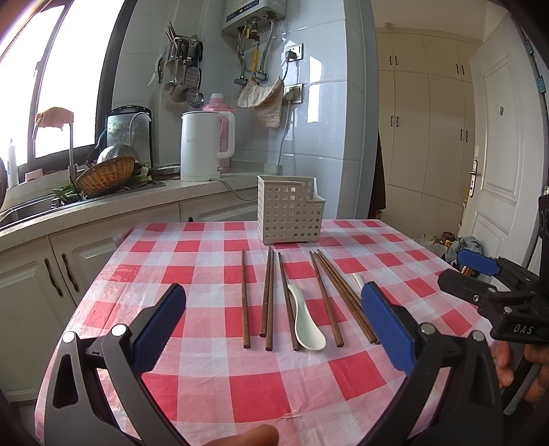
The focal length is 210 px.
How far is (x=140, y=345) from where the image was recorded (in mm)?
61

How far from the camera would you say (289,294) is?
1.071 ft

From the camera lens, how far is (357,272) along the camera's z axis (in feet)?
1.295

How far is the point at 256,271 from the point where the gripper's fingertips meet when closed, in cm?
26.1

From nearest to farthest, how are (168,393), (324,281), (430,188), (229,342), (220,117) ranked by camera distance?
(168,393), (229,342), (324,281), (220,117), (430,188)

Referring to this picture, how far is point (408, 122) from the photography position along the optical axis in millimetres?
1814

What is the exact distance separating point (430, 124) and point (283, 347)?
2.545 m

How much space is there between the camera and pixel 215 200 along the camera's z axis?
745mm

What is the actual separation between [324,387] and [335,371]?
0.084ft

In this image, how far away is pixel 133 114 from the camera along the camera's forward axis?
81.2 cm

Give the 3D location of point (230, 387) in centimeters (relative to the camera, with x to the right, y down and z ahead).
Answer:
(-4.5, 16.8, 17.1)

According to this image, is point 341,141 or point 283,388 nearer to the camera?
point 283,388

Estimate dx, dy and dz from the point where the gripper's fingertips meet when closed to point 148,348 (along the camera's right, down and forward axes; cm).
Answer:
(-5.2, 1.6, -6.5)

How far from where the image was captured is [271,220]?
1.541ft

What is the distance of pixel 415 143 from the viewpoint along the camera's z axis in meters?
1.841

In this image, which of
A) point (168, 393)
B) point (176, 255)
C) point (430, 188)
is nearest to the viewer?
point (168, 393)

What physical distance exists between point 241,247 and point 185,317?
0.231 metres

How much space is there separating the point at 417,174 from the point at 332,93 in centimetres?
187.9

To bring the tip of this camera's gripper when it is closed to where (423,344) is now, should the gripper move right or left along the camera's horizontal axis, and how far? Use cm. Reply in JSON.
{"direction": "right", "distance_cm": 5.9}

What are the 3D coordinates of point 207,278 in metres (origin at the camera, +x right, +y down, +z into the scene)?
(-0.116, 0.092, 0.352)

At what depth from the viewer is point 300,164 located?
844 mm

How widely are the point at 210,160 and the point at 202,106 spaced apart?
43.7cm

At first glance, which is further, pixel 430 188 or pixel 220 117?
pixel 430 188

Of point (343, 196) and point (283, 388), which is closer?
point (283, 388)

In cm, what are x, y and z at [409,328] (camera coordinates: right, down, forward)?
(5.6, 4.2, 6.6)

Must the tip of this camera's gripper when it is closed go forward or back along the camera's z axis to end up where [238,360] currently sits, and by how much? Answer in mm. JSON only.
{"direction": "forward", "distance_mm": 76}

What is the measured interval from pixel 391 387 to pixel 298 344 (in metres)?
0.131
